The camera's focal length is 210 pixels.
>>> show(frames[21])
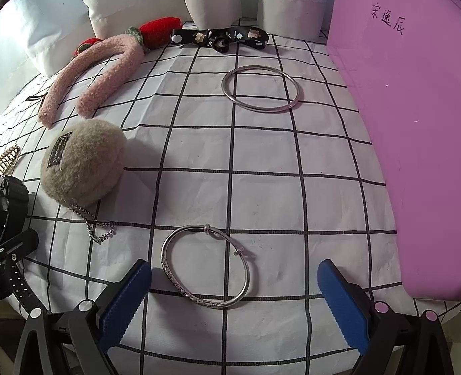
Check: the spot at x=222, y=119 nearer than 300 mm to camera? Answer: yes
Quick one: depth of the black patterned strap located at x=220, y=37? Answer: 182 mm
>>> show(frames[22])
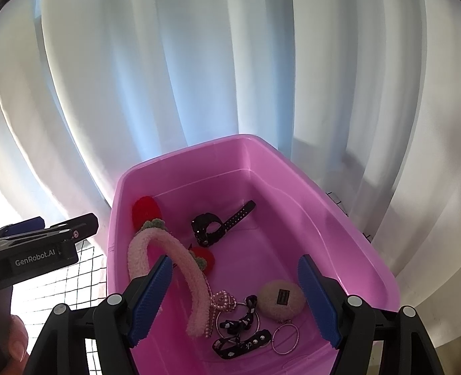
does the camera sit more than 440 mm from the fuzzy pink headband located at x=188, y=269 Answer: no
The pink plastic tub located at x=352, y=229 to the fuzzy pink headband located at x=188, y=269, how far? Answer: 233 mm
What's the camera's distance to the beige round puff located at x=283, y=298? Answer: 268 mm
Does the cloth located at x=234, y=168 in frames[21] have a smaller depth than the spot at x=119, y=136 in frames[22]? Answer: yes
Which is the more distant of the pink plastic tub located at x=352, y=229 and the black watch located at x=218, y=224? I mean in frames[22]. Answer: the black watch
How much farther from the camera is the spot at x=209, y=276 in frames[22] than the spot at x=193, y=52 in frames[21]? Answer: 142 mm
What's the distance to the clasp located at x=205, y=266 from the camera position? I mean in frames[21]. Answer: 105 mm
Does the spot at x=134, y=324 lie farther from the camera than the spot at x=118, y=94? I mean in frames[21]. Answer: no
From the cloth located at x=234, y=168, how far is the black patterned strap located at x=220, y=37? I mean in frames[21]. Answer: 161 mm
